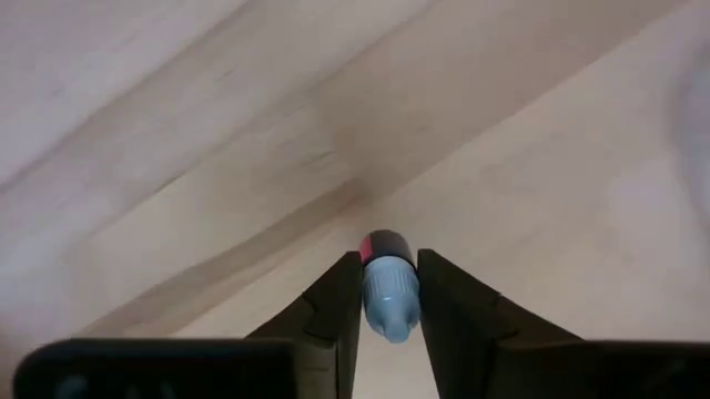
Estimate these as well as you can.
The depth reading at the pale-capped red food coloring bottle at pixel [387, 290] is 9.4 cm.
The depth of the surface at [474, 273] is 15.6 cm.
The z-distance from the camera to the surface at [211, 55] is 12.0 cm.
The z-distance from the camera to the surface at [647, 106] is 14.5 cm.
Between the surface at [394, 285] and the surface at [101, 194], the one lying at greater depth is the surface at [101, 194].
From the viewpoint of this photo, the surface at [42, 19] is 11.1 cm away.
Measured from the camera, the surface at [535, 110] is 13.9 cm away.
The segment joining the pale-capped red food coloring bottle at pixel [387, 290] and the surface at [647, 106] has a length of 13.7 cm.
